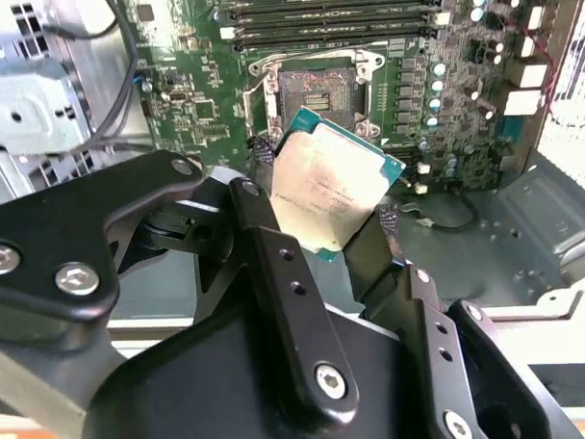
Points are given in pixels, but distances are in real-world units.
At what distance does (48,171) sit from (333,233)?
0.799 feet

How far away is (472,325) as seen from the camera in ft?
0.349

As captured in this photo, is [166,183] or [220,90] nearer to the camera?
[166,183]

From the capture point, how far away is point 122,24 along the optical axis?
27.0 cm

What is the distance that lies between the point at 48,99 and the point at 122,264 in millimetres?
188

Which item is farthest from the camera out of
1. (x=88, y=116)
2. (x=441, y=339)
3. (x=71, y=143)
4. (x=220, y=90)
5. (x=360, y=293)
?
(x=88, y=116)

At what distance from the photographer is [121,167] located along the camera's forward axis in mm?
90

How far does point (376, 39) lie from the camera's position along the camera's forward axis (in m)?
0.278

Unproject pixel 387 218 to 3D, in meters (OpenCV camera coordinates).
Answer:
(0.037, -0.001, 0.148)

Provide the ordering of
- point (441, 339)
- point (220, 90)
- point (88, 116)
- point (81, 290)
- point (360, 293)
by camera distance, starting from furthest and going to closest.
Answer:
point (88, 116) → point (220, 90) → point (360, 293) → point (441, 339) → point (81, 290)

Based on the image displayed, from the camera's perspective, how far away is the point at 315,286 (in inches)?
3.21

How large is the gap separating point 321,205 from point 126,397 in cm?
10.5

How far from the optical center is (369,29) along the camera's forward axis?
0.275 m

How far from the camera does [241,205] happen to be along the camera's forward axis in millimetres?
101

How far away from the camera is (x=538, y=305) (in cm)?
22.5

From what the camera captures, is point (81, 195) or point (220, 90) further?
point (220, 90)

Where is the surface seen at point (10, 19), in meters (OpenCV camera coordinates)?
(-0.191, -0.135, 0.254)

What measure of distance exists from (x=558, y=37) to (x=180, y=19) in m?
0.261

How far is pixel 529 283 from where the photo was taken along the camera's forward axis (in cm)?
24.0

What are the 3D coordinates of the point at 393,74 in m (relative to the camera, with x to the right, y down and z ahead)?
(0.077, -0.111, 0.293)

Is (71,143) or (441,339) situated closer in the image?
(441,339)

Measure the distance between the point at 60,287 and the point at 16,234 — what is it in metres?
0.013

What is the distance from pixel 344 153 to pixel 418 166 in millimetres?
205
